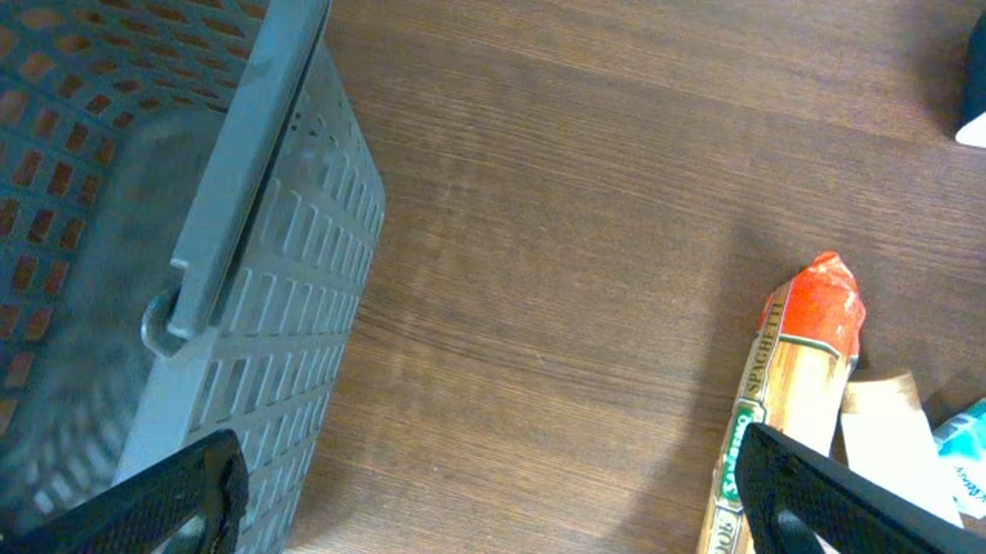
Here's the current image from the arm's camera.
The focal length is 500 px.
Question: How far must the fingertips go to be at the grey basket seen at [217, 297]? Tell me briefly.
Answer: Right now, the grey basket seen at [217, 297] is 0.103 m from the gripper tips.

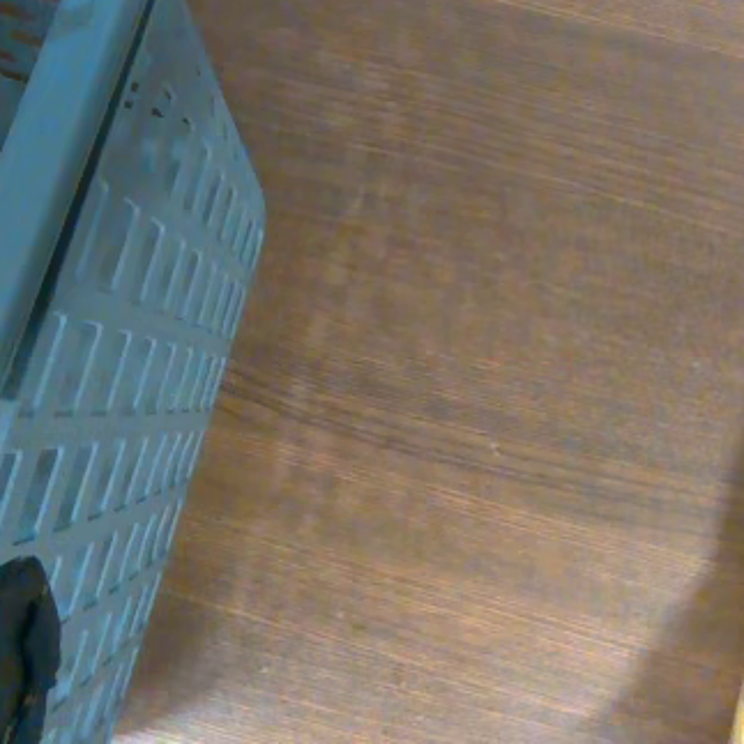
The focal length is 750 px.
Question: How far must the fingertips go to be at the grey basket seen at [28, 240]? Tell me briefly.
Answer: Right now, the grey basket seen at [28, 240] is 0.103 m from the gripper tips.

